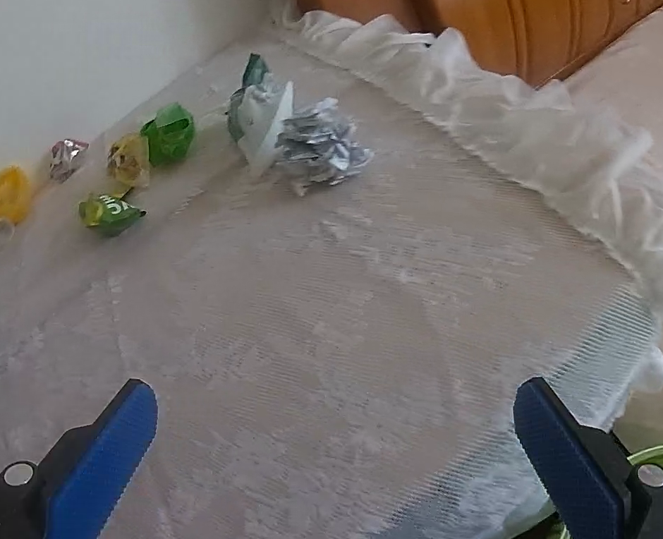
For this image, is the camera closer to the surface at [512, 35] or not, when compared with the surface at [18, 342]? No.
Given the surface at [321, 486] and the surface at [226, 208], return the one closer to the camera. The surface at [321, 486].
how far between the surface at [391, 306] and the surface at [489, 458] 10.3 cm.
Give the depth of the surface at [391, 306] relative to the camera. 25.2 cm.
